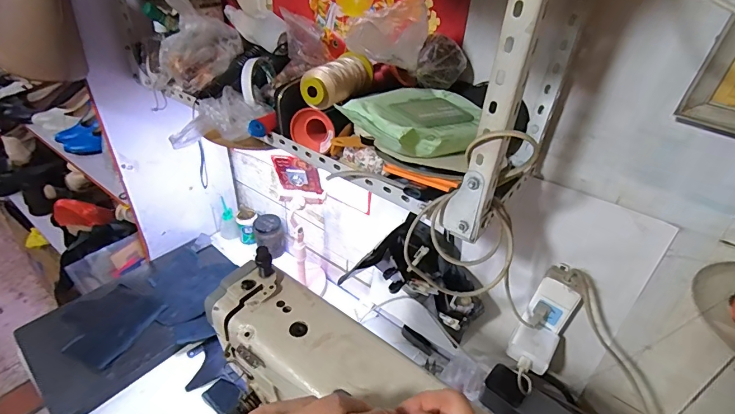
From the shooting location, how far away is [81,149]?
1059 millimetres

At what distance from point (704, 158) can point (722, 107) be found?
60mm

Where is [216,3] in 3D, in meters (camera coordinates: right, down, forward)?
(-0.281, -0.377, 0.729)

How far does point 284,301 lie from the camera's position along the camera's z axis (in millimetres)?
363

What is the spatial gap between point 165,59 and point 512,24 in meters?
0.588

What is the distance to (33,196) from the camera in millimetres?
1388

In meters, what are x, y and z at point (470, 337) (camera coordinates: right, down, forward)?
(0.194, 0.245, 0.742)

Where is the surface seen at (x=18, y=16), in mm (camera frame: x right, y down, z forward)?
(-491, -268, 552)

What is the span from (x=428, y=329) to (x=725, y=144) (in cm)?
55.0

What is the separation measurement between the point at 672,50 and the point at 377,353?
40.3 cm

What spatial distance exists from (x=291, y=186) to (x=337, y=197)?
91 mm

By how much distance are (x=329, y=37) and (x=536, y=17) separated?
1.402 ft

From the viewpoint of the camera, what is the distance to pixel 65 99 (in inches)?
49.43

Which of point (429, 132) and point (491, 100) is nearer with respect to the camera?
point (491, 100)

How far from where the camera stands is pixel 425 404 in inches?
10.05

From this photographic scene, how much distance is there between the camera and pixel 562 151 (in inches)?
19.34

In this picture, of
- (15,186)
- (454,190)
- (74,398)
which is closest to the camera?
(454,190)

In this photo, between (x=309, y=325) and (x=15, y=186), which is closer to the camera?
(x=309, y=325)

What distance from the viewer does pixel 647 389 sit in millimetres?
558

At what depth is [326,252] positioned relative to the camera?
36.46 inches

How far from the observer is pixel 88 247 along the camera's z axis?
3.115 feet

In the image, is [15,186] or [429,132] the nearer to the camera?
[429,132]

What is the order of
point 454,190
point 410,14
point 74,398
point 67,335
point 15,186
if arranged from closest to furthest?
1. point 454,190
2. point 410,14
3. point 74,398
4. point 67,335
5. point 15,186
